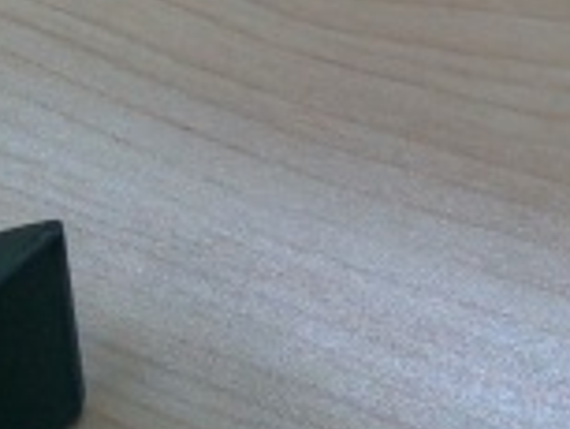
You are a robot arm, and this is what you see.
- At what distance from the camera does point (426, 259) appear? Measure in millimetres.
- approx. 106 mm
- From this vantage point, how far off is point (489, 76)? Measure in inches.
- approx. 4.6 in
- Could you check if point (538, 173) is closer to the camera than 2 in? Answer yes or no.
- no
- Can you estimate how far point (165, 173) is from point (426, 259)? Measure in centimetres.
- approx. 3.8 cm
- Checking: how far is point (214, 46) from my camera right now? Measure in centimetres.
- approx. 12.4 cm
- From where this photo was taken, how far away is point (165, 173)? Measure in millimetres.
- approx. 115 mm
